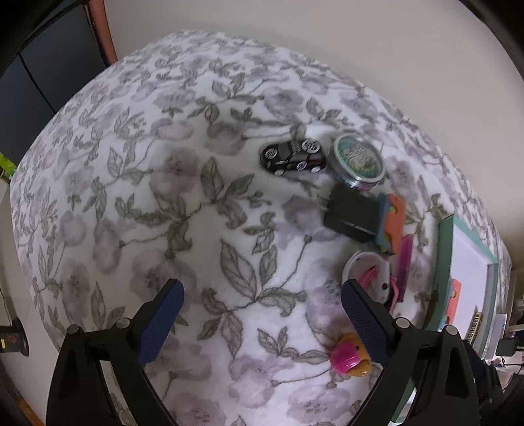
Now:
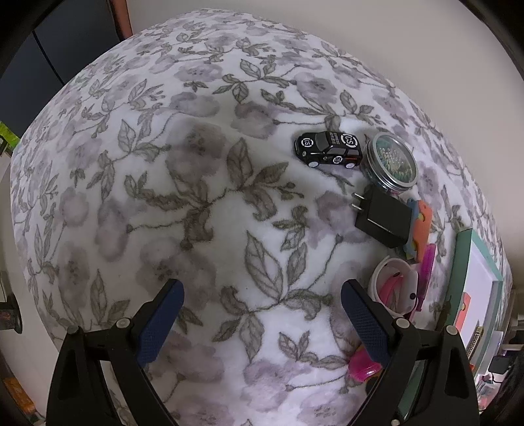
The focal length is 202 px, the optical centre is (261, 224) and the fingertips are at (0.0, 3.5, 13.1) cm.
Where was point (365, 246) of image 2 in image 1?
[335, 244]
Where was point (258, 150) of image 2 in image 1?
[227, 166]
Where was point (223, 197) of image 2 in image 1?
[199, 211]
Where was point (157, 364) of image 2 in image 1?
[152, 364]
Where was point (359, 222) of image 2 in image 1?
[327, 222]
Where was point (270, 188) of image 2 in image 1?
[240, 199]
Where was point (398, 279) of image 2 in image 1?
[372, 272]
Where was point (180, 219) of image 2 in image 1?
[163, 233]
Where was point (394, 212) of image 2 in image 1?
[360, 208]
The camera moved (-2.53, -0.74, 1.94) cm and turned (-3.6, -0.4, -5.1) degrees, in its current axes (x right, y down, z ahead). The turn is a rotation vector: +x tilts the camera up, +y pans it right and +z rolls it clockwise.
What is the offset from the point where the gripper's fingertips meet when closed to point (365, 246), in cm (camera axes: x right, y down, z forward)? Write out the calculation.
Same point in image 1: (335, 244)
Lens distortion: too large to triangulate
Depth ≈ 17.7 cm
Right of the camera ≈ 10.1 cm
Down from the camera ≈ 2.1 cm
From the fingertips = (right, down, depth) − fingertips = (10.1, 2.1, 17.7) − (0.0, 3.5, 13.1) = (10.1, -1.4, 4.6) cm
Between the fingers? no
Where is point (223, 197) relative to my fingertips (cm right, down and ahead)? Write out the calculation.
Same point in image 1: (199, 211)
Lens distortion: too large to triangulate
Depth ≈ 17.5 cm
Right of the camera = (x − centre x) × depth ÷ focal length = (223 − 261) × 17.5 ÷ 202 = -3.3 cm
Down from the camera = (y − centre y) × depth ÷ focal length = (197 − 224) × 17.5 ÷ 202 = -2.3 cm
From the fingertips = (right, down, depth) − fingertips = (-3.3, -2.3, 17.5) − (0.0, 3.5, 13.1) = (-3.3, -5.8, 4.4) cm
Between the fingers? no
